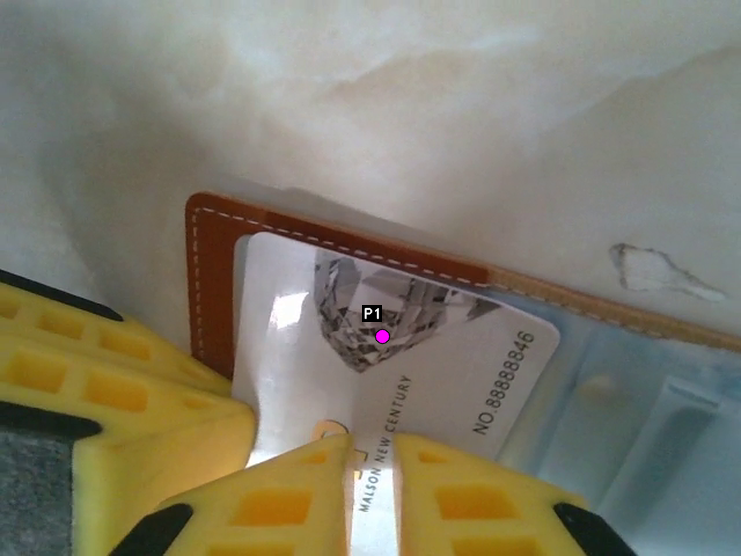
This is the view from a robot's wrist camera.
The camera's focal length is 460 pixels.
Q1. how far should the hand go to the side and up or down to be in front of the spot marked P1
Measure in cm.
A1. right by 0.2; up by 2.8

